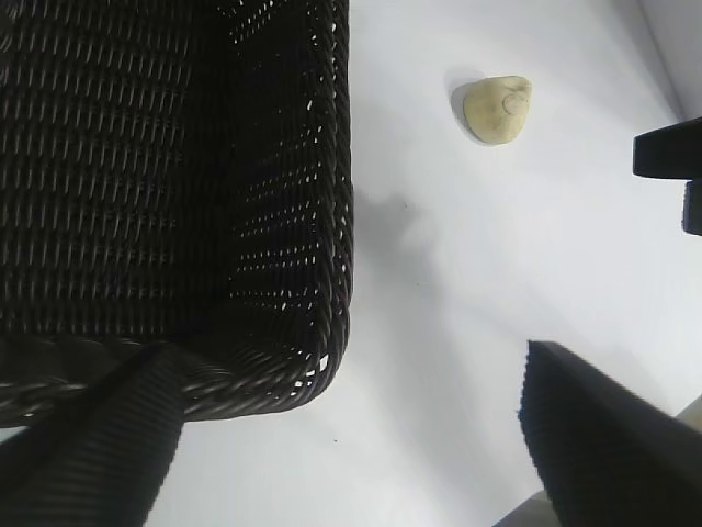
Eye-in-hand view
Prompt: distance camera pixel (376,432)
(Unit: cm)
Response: 37.4 cm.

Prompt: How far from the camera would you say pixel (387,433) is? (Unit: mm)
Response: 378 mm.

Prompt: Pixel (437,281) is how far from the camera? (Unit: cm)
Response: 43.0 cm.

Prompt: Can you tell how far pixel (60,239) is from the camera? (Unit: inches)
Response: 12.2 in.

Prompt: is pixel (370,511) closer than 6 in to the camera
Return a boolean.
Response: False

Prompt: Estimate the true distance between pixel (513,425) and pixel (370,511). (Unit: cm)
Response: 13.8 cm.

